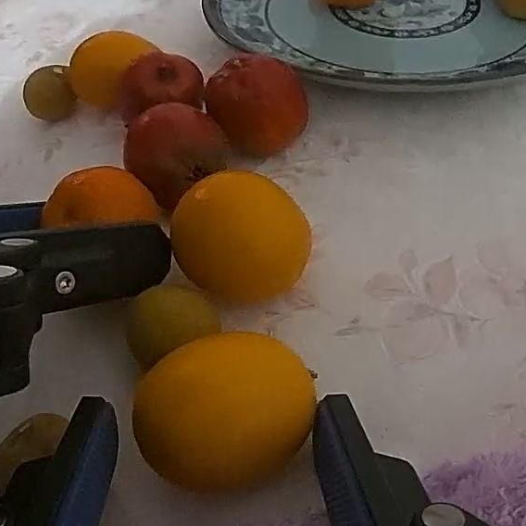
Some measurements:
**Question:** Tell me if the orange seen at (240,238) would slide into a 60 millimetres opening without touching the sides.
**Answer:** yes

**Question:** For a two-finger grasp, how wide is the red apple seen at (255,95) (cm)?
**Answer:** about 3 centimetres

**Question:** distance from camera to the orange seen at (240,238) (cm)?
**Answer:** about 14 centimetres

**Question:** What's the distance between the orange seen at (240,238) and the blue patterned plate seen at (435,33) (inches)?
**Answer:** about 5 inches

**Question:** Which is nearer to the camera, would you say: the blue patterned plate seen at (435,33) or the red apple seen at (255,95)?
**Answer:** the red apple

